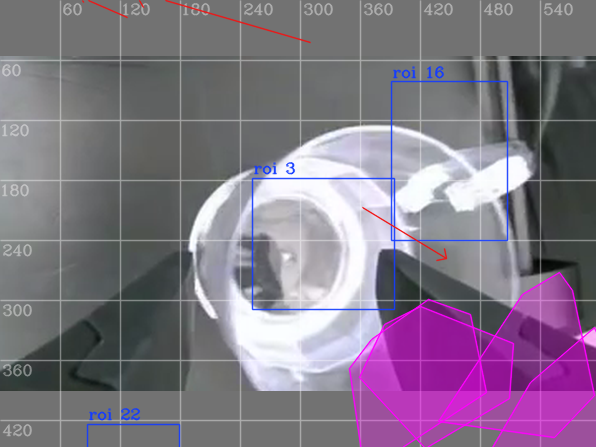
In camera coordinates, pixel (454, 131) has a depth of twenty-five centimetres.
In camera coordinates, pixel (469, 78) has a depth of twenty-five centimetres.
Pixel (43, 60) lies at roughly eighteen centimetres from the camera.
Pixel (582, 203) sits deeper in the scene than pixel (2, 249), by forty centimetres.
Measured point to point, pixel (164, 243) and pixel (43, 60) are eight centimetres apart.
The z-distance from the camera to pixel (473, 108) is twenty-five centimetres.
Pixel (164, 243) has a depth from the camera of twenty centimetres.
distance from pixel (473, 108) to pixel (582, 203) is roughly thirty-nine centimetres
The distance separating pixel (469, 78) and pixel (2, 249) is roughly twenty-one centimetres.
